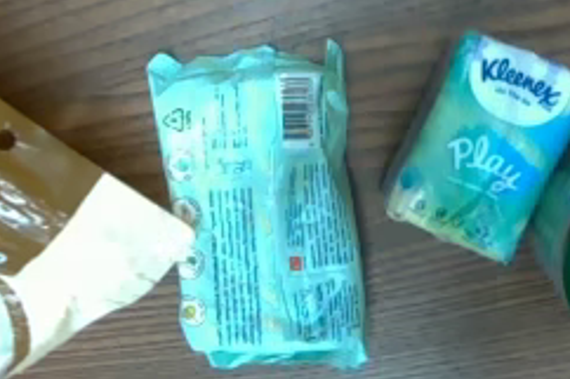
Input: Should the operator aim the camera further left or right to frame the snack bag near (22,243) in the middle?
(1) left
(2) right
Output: (1)
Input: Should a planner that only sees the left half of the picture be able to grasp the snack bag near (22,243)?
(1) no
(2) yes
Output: (2)
